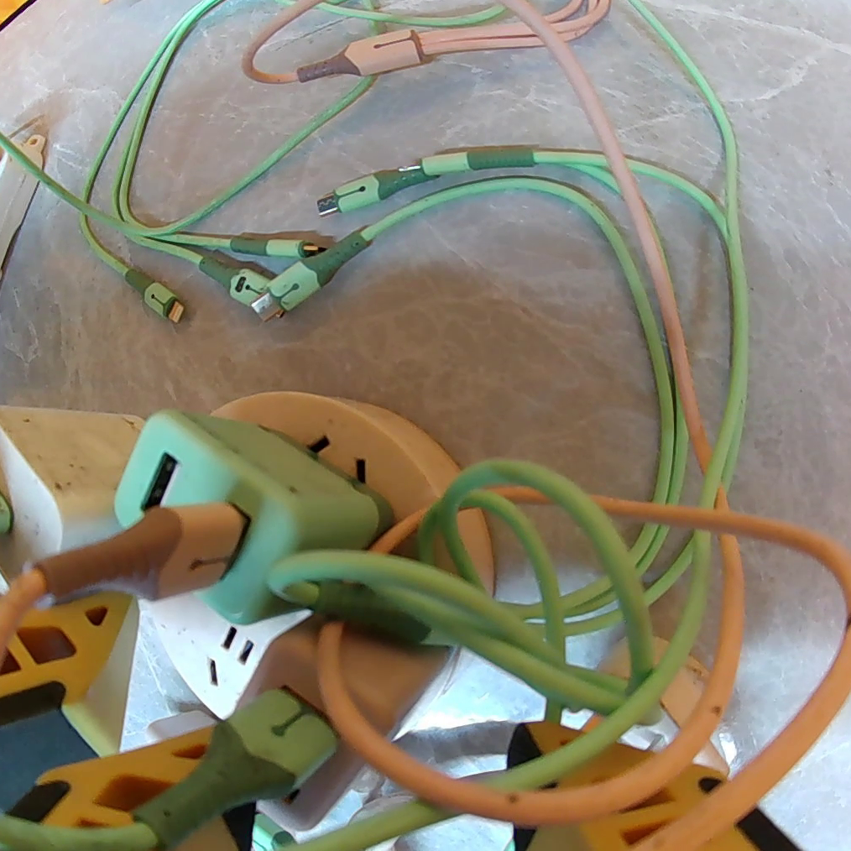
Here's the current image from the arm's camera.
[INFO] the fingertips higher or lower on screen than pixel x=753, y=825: higher
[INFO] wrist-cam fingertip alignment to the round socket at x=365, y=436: 0.2 cm left and 2.7 cm up
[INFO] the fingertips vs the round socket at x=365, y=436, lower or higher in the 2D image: lower
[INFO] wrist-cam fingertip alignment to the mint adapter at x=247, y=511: 2.1 cm left and 3.5 cm up
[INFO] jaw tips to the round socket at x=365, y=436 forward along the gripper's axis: 6.2 cm
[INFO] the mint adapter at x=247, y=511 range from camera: 8.8 cm
